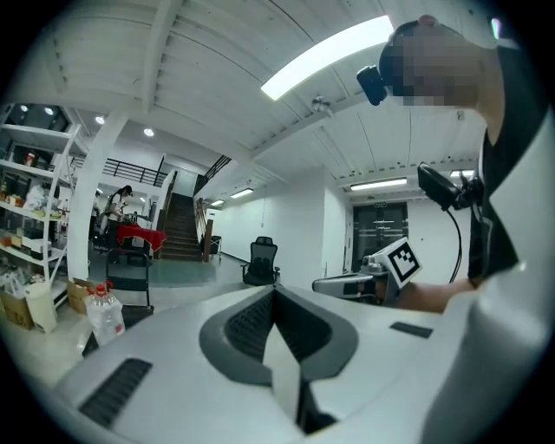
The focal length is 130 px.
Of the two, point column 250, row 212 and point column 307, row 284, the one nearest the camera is point column 307, row 284.
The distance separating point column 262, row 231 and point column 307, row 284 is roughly 1.98m.
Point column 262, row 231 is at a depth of 3.84m.
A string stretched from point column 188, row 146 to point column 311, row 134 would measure 7.03m.
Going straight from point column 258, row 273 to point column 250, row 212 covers 2.63m.
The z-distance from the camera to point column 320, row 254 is 2.47m.
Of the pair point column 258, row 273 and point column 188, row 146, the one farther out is point column 188, row 146.
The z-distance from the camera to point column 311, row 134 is 1.87m.
